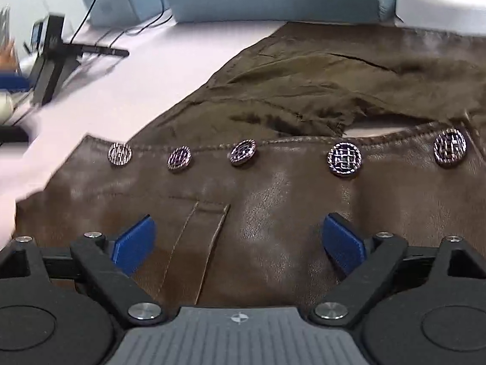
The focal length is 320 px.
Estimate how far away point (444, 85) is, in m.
0.221
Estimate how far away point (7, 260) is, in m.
0.071
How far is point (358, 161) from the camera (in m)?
0.161
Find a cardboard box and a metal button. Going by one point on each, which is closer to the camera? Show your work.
Cardboard box: at (127, 1), depth: about 81.9 cm
Metal button: at (345, 159), depth: about 16.6 cm
Comparison: 16.6 < 81.9
Answer: metal button
